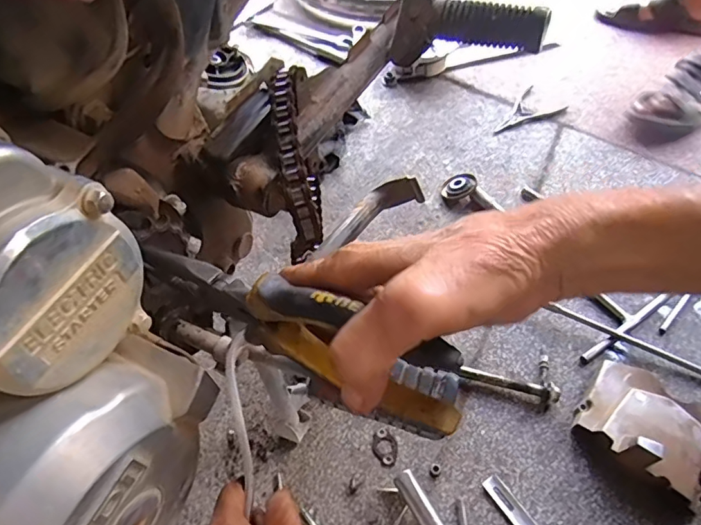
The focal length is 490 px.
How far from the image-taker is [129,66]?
0.944ft

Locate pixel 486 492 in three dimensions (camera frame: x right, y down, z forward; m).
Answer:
(0.159, 0.271, 0.546)

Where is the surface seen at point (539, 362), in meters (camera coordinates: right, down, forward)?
(0.256, 0.136, 0.648)

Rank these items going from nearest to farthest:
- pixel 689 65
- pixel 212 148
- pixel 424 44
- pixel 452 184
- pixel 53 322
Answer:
pixel 53 322
pixel 212 148
pixel 424 44
pixel 452 184
pixel 689 65

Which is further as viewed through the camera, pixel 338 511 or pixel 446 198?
pixel 446 198

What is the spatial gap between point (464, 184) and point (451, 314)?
2.282 ft

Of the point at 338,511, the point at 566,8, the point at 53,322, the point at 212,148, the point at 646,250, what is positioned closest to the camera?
the point at 53,322

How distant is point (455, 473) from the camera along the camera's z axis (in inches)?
22.12

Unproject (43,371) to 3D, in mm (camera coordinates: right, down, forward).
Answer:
(-113, 40, 177)

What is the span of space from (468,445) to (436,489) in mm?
68

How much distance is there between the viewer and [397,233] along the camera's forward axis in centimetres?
80.5

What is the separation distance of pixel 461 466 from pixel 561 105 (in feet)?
2.533

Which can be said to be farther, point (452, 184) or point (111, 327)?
point (452, 184)

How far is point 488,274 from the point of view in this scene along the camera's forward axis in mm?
175

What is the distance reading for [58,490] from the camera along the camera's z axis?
171 mm

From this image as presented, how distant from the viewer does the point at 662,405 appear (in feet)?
1.878

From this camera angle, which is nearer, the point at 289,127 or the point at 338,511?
the point at 289,127

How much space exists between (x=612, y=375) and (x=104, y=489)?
0.609 meters

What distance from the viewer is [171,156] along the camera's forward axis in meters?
0.331

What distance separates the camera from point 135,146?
0.995 feet

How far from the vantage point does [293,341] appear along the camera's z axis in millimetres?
236

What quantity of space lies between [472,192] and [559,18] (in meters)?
0.695

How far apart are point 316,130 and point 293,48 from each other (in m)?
0.859
